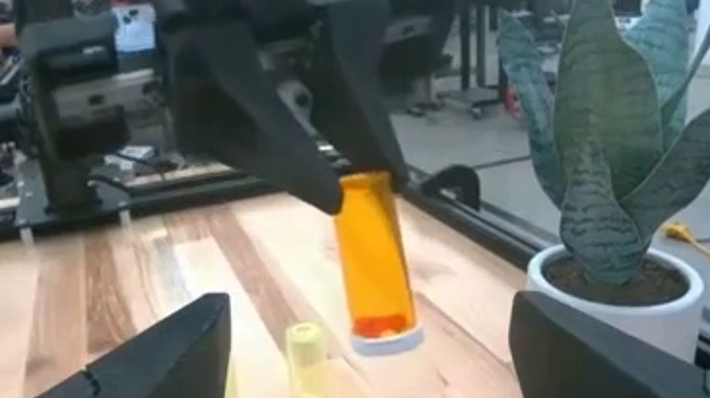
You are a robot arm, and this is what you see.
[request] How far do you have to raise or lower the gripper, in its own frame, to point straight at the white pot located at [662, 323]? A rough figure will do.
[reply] 0.12 m down
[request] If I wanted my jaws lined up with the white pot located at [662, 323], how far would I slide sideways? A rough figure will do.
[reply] 0.17 m right
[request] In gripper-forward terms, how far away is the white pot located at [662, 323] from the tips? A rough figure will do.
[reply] Approx. 0.19 m
